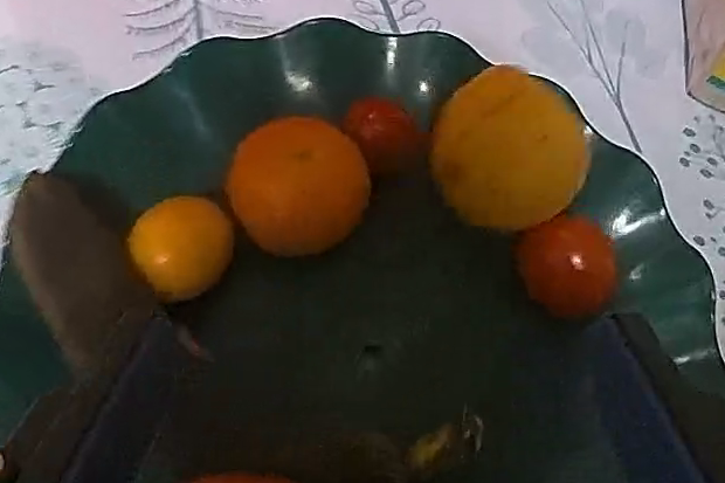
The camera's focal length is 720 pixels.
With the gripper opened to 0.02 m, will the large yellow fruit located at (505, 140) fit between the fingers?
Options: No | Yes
No
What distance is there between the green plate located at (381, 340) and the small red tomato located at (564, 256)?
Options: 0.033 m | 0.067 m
0.067 m
